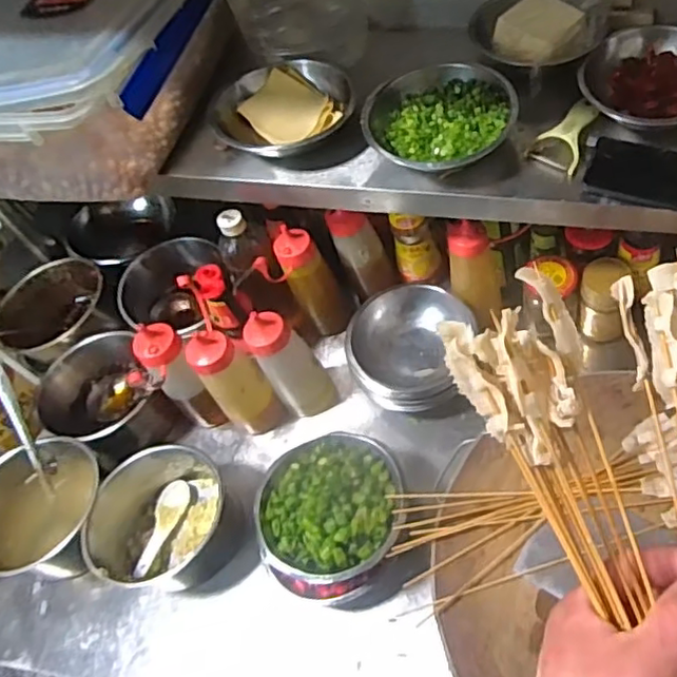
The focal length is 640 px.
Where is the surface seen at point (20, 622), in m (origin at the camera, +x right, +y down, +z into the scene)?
(-0.349, 0.323, 0.898)

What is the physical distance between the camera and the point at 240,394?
2.823 feet

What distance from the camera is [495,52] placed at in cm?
73.5

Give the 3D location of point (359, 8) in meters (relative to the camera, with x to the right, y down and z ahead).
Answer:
(0.033, -0.447, 0.840)

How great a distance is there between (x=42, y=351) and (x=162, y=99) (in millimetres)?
397

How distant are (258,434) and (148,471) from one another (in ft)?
0.46

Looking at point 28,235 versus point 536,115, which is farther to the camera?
point 28,235

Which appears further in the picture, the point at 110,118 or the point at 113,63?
the point at 110,118

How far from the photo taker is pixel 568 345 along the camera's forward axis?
326 millimetres

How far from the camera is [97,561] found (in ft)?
2.75

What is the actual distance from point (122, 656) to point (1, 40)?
2.276 feet

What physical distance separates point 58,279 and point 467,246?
632mm

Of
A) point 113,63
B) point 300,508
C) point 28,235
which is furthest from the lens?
point 28,235

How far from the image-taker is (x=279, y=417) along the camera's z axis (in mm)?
941

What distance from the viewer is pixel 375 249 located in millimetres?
908

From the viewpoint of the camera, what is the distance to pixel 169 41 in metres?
0.76

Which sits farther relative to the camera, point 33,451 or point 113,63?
point 33,451

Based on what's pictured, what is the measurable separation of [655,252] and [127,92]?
0.65m

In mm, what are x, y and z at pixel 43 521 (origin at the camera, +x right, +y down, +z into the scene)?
(-336, 213, 913)

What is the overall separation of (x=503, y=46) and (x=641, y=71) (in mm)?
168

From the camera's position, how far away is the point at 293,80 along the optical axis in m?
0.80

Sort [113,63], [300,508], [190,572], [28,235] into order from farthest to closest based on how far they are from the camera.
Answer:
1. [28,235]
2. [190,572]
3. [300,508]
4. [113,63]

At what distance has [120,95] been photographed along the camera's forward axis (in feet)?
2.28
